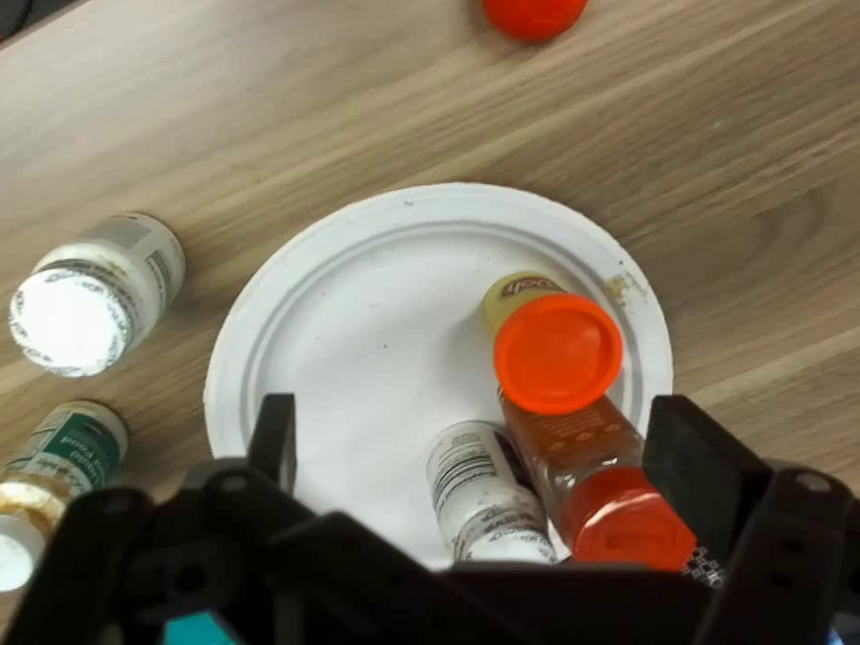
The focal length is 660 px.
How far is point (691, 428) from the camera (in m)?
0.140
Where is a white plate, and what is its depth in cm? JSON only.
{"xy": [352, 332], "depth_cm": 31.1}
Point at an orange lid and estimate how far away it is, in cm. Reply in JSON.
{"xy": [559, 339], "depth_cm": 25.9}
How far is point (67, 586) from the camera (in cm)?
8.9
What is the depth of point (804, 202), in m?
0.297
